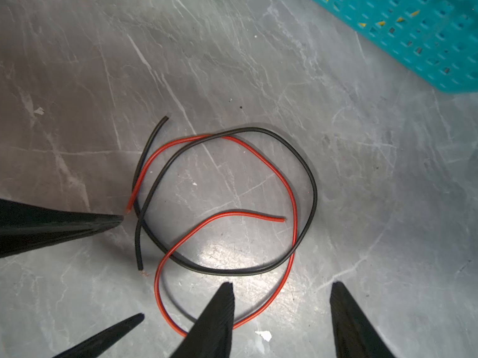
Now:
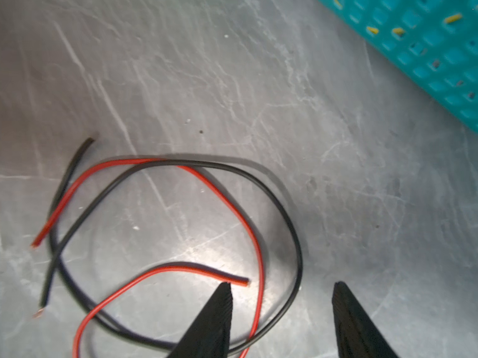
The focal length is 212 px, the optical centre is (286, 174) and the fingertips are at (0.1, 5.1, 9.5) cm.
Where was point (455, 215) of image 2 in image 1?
[434, 154]
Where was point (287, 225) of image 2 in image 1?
[309, 172]
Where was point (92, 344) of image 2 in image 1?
[164, 279]
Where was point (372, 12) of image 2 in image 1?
[361, 10]
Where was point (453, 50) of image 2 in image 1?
[414, 29]
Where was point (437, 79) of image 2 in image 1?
[408, 52]
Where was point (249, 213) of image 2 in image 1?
[280, 166]
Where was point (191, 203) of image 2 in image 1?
[236, 161]
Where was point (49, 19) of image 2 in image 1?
[124, 33]
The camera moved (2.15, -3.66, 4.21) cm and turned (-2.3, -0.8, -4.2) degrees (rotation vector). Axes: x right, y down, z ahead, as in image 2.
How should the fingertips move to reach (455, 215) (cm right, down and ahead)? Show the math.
Match in image 1: (434, 154)
Lens distortion: small, but non-square pixels can throw off triangulation
Estimated depth ~ 13.0 cm
Right of the camera ~ 10.4 cm
Down from the camera ~ 2.3 cm
Offset = (right, down, depth) - fingertips = (10.4, 2.3, 13.0) - (0.1, 5.1, 9.5) = (10.3, -2.8, 3.5) cm
Between the fingers? no
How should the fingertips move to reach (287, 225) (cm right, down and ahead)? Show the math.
Match in image 1: (309, 172)
Lens distortion: small
Corrected for the turn = (309, 172) rotated by (2.3, 0.8, 4.2) degrees = (312, 165)
Parallax in y = 165 - 225 = -60 px
Pixels from centre = 165 - 174 = -9 px
Depth = (focal length * move down - pixels from centre * move ahead) / parallax = (212 * (-3.66) - (-9) * 4.21) / (-60) = (-775.92 - (-37.89)) / (-60) = -738.03 / (-60) = 12.3 cm
Right of the camera ~ 0.0 cm
Down from the camera ~ 2.7 cm
Offset = (right, down, depth) - fingertips = (0.0, 2.7, 12.3) - (0.1, 5.1, 9.5) = (-0.1, -2.4, 2.8) cm
Between the fingers? no
